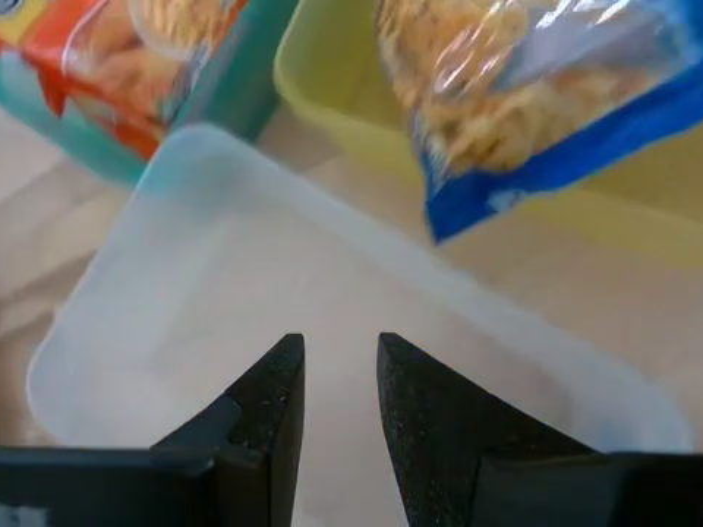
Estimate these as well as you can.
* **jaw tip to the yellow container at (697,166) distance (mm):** 177
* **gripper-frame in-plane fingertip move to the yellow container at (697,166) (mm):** right by 148 / up by 30
